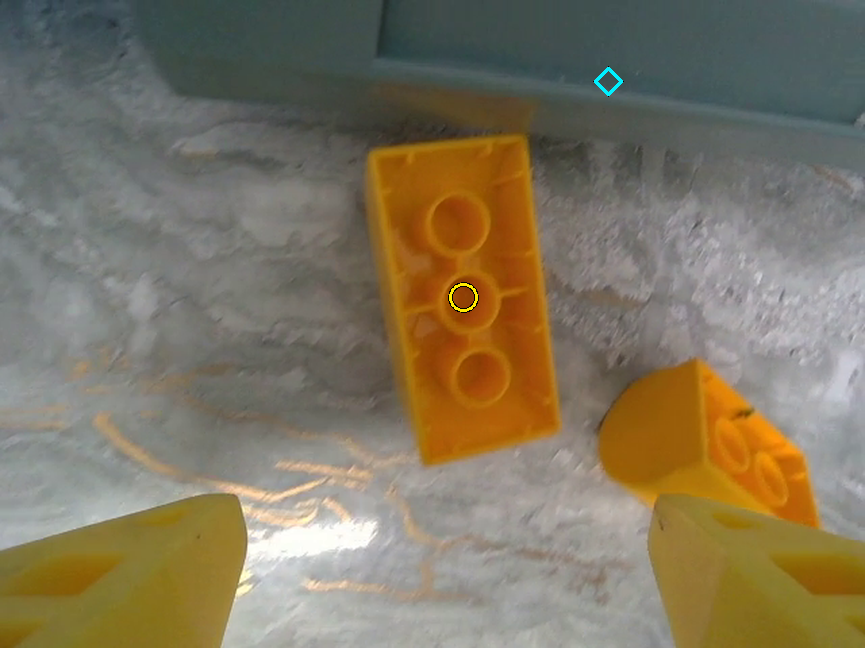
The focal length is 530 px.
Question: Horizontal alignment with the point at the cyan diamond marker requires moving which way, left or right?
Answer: Right.

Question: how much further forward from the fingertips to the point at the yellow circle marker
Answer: Approximately 0.035 m.

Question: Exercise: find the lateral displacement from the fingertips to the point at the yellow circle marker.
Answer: Right 0.003 m.

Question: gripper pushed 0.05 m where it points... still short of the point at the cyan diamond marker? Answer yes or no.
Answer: No.

